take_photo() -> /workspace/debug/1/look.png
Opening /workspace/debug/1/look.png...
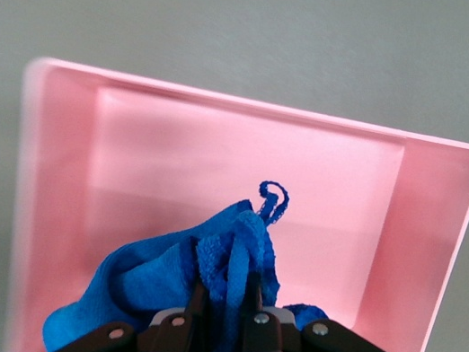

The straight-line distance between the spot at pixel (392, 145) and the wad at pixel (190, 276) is 0.263 m.
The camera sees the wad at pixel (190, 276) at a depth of 0.150 m.
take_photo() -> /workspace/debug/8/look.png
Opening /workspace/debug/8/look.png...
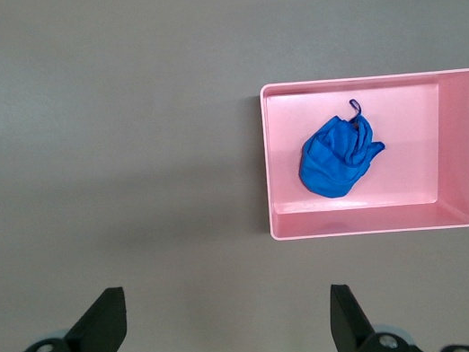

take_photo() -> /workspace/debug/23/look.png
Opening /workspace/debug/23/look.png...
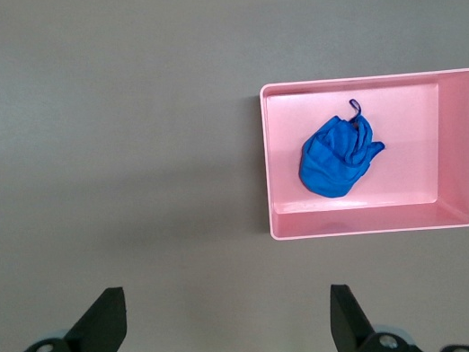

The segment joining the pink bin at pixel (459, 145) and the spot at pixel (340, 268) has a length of 0.299 m.
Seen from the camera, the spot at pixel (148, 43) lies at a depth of 0.602 m.
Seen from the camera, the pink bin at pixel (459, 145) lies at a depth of 0.540 m.
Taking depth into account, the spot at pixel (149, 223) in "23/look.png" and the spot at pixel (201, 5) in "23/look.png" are 0.401 m apart.
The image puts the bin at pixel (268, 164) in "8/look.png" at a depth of 0.546 m.
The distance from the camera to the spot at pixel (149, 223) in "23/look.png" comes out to 0.666 m.
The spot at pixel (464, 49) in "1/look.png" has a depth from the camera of 0.315 m.
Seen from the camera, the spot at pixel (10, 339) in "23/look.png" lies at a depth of 0.735 m.
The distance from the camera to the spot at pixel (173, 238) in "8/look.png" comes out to 0.668 m.
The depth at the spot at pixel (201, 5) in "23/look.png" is 0.583 m.
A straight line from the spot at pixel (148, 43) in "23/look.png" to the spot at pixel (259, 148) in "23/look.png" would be 0.267 m long.
